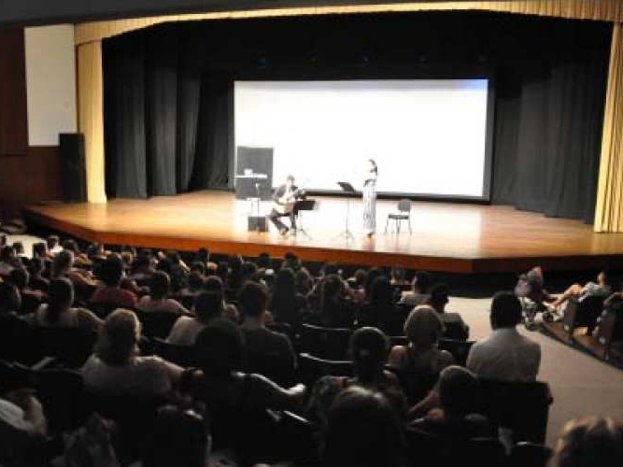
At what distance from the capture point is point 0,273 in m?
6.68

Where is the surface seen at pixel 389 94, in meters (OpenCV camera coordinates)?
(1.75, -3.09, 15.44)

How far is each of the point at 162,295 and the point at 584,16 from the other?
8.93 meters

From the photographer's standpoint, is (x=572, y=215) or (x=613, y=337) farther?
(x=572, y=215)

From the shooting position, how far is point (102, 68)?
1529 cm

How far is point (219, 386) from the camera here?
305 cm

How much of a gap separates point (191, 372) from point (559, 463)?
6.28 feet

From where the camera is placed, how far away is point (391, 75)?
49.8 feet

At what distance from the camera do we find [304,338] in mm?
4832

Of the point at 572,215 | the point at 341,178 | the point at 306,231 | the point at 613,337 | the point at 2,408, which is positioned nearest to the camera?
the point at 2,408

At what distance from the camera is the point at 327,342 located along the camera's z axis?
4.71m

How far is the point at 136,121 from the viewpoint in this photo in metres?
15.6

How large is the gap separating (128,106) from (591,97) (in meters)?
9.70

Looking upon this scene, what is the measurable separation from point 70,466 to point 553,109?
1296 cm

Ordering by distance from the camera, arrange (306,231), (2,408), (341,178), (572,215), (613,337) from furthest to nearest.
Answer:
(341,178)
(572,215)
(306,231)
(613,337)
(2,408)

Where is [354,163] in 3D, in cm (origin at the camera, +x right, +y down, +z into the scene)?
(97, -157, 1559)

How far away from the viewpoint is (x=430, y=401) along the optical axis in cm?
350

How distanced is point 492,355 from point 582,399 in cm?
171

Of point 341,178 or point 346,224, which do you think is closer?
point 346,224

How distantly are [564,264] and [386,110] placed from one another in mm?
7042

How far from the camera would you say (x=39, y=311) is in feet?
14.6

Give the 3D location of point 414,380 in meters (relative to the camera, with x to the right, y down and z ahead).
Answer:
(0.56, 0.80, 3.79)

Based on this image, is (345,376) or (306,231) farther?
(306,231)
